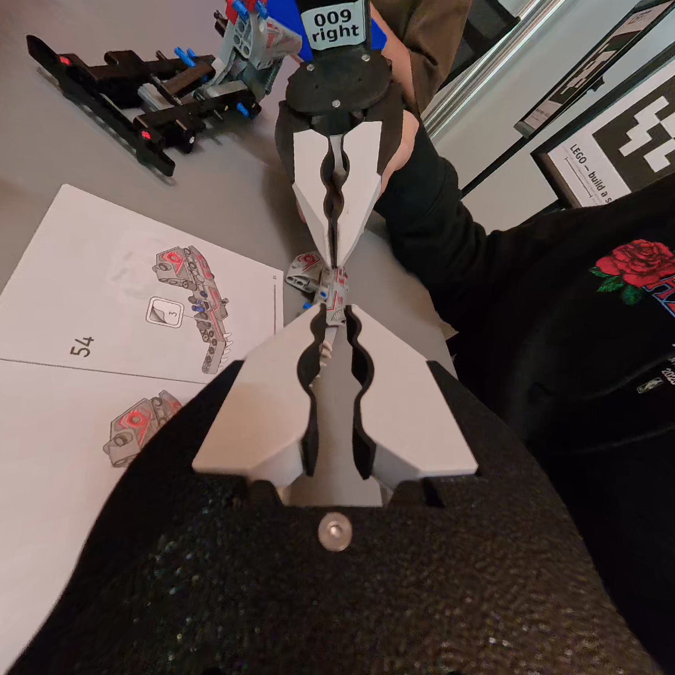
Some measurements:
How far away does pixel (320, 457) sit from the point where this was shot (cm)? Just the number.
18
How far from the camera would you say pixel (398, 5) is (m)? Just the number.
0.72
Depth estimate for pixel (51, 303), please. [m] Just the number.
0.12
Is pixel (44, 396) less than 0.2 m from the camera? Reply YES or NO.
YES
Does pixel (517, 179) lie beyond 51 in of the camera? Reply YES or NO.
YES
